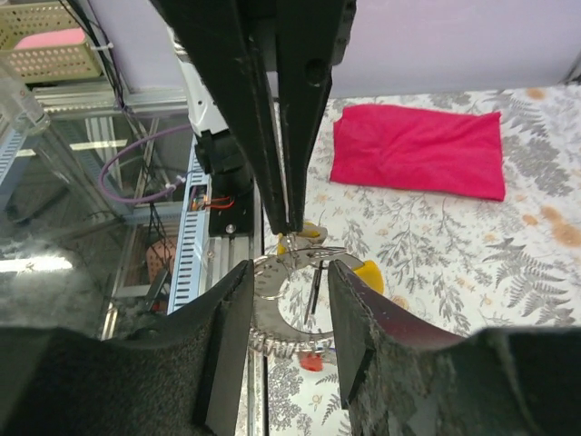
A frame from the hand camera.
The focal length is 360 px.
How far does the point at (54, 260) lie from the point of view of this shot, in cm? 53.6 cm
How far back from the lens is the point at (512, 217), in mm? 560 mm
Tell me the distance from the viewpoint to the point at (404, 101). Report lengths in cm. 73.5 cm
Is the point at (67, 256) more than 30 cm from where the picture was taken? yes
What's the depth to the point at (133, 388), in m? 0.045 m
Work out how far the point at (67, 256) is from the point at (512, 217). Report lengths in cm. 69.8 cm
